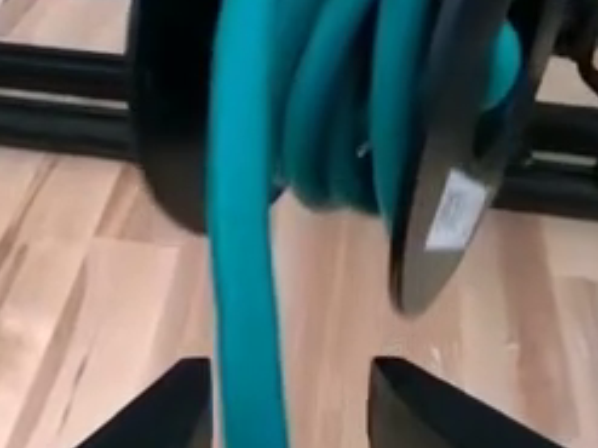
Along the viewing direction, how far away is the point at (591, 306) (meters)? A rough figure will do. 0.37 m
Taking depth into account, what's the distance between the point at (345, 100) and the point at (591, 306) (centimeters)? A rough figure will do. 31 cm
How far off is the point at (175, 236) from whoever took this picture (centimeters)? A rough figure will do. 38 cm
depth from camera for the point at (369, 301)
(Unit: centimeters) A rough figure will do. 36 cm
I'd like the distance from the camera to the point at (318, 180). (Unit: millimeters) 102 mm
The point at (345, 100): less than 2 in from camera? no
